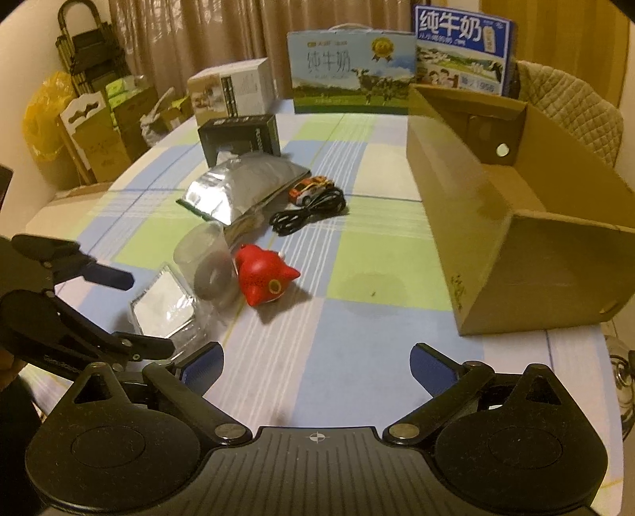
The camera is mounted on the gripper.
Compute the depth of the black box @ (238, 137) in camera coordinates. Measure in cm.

42.3 cm

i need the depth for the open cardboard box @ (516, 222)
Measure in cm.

14.1 cm

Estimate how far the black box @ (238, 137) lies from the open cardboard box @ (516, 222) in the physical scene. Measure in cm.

41.3 cm

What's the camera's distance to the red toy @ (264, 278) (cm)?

24.4 cm

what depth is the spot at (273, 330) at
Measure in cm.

25.5 cm

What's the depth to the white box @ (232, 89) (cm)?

57.3 cm

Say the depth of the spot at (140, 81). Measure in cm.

109.1 cm

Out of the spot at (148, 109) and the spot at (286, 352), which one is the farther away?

the spot at (148, 109)

